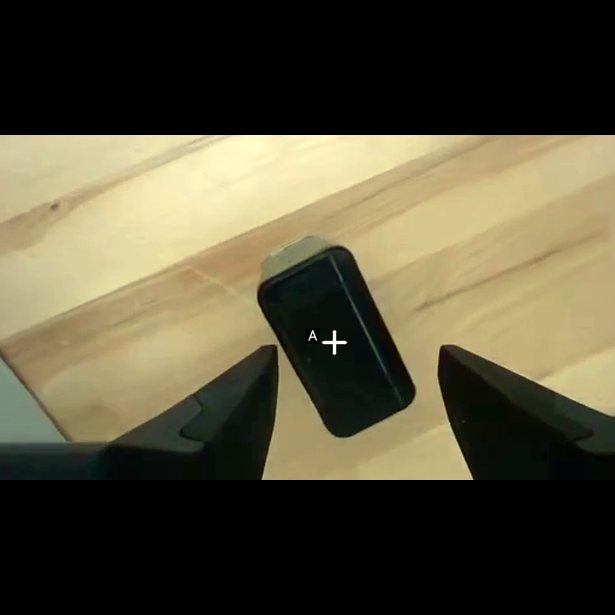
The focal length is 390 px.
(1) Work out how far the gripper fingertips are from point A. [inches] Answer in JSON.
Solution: {"estimate_in": 0.4}
